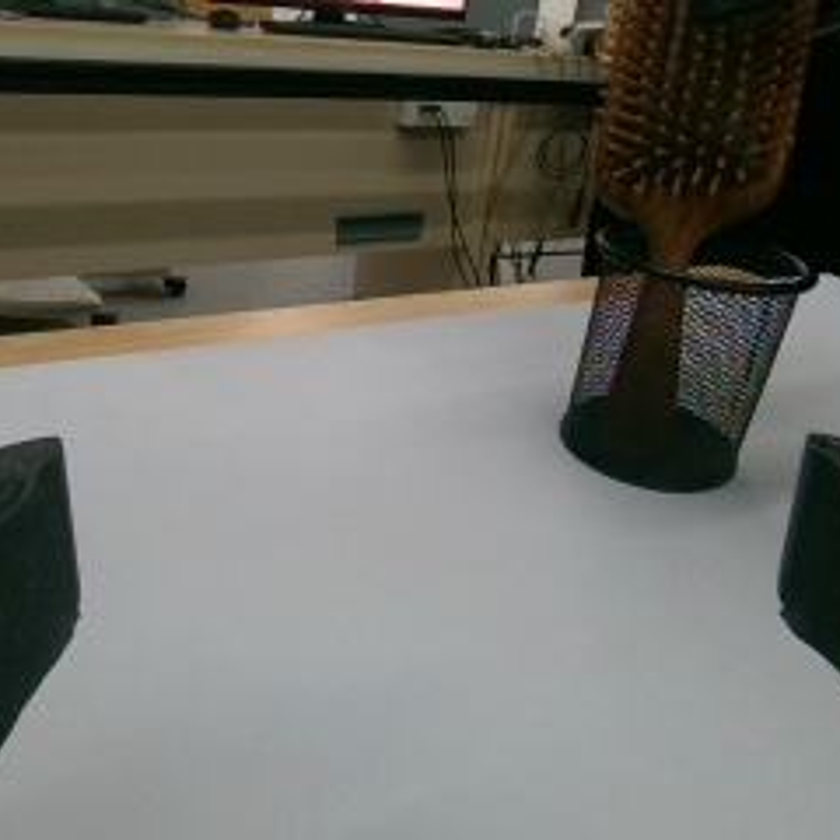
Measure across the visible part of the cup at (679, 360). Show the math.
Actual size ≈ 7.4 cm
Edges: (587, 343), (765, 377)
Size in the image = √((765 - 587)² + (377 - 343)²) = 181 px
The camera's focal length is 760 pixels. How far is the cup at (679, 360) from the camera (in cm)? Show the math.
Depth = focal length × actual size / size in the image = 760 × 7.4 / 181 = 31.1 cm
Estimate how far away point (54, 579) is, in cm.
8.6
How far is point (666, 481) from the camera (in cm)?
33.6
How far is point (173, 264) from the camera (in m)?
1.500
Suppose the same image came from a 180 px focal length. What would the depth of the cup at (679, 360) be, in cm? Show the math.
Depth = focal length × actual size / size in the image = 180 × 7.4 / 181 = 7.4 cm
